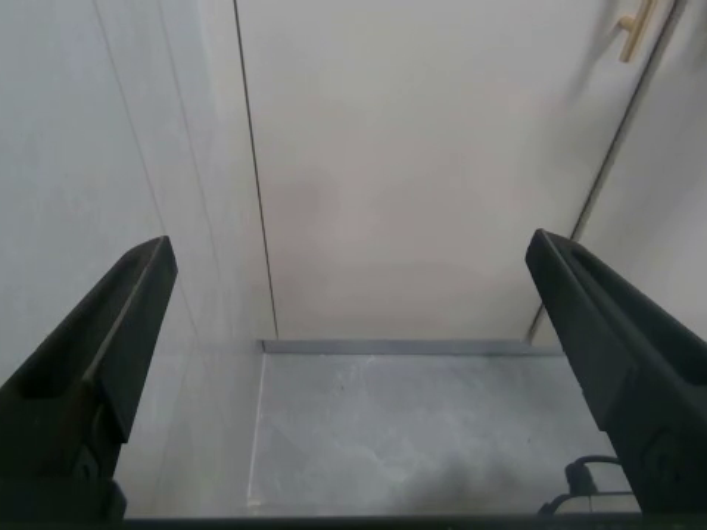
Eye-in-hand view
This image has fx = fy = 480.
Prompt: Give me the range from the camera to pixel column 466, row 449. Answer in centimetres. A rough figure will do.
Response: roughly 75 cm

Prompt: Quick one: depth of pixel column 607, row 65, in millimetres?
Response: roughly 518 mm

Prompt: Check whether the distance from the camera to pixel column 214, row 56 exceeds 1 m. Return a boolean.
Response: false

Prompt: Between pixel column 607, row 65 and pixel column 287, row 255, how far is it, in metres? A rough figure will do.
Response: roughly 0.44 m

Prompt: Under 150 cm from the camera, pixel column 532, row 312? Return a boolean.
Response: true

